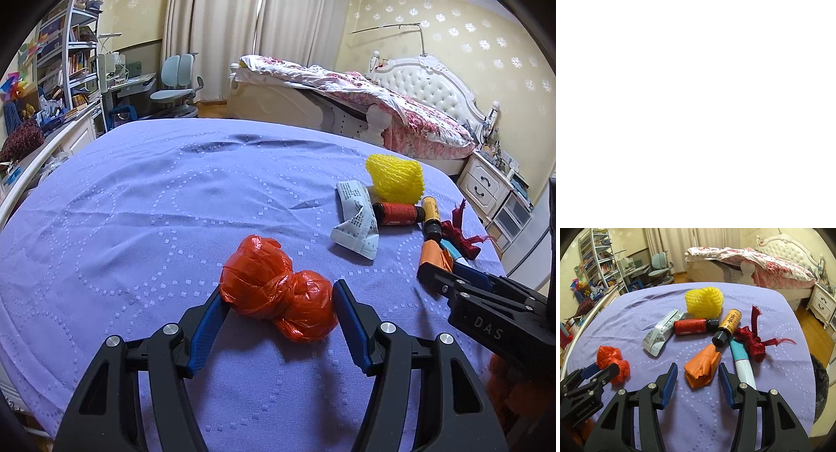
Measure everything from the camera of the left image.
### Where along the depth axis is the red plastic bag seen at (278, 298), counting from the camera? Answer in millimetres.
Maybe 105 millimetres.

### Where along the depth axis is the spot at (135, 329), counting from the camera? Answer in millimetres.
Maybe 105 millimetres.

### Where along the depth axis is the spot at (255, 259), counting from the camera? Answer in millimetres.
Maybe 107 millimetres.

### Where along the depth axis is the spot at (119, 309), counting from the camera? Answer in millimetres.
Maybe 110 millimetres.

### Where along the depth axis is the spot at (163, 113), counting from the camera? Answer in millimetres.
Maybe 1862 millimetres.

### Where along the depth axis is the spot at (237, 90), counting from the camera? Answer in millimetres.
Maybe 1656 millimetres.

